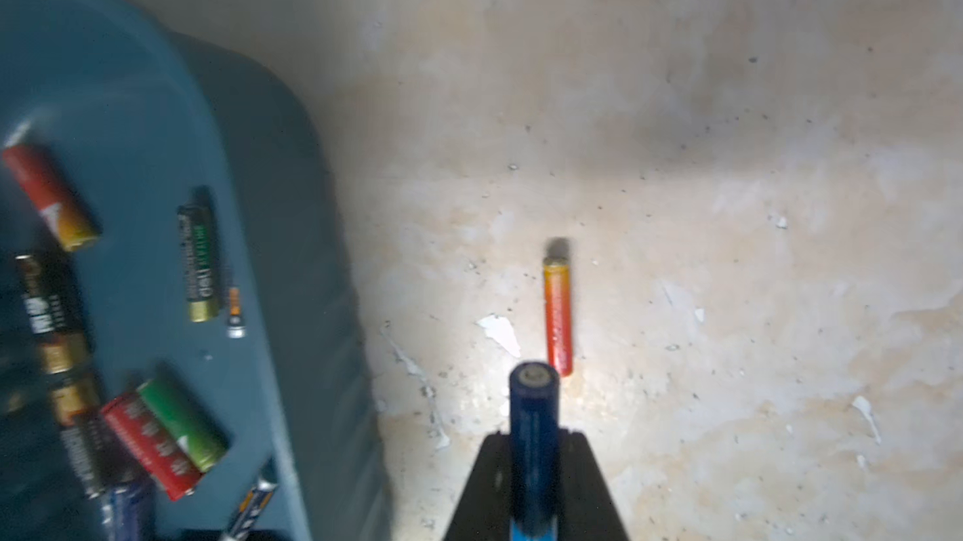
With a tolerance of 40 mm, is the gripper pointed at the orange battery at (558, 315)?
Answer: yes
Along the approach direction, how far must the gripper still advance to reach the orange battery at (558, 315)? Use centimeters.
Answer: 6.7 cm
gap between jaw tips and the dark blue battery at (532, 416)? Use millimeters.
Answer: 23 mm
